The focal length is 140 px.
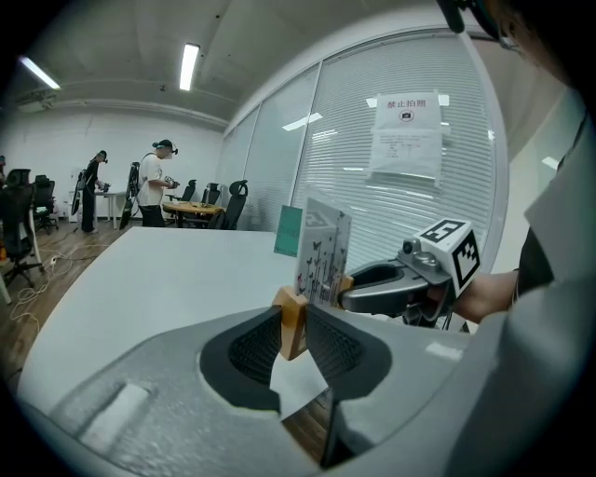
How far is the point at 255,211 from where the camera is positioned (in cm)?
155.4

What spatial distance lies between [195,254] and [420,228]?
972 mm

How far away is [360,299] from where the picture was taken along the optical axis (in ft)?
0.454

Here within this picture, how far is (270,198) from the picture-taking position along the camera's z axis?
130.9 cm

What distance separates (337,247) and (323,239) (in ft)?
0.074

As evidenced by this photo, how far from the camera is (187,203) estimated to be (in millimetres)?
2053

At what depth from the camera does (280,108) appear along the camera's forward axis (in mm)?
1226

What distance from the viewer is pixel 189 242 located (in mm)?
631

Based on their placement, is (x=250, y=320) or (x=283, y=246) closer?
(x=250, y=320)

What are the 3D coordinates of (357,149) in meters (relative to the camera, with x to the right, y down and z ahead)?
(0.339, -0.487, 0.672)

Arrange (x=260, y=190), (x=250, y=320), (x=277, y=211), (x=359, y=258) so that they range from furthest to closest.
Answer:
(x=260, y=190)
(x=277, y=211)
(x=359, y=258)
(x=250, y=320)

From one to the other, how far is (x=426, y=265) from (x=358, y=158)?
732 millimetres

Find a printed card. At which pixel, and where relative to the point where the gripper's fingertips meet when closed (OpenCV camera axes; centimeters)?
(320, 249), offset (1.4, -4.2, 1.4)

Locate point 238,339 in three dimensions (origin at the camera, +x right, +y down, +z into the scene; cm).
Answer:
(-3.1, 5.6, 6.4)

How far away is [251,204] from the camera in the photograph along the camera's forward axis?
1.630 meters

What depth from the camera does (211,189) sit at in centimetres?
293.7

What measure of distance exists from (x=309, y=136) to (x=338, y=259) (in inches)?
43.49

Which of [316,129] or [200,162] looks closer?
[316,129]
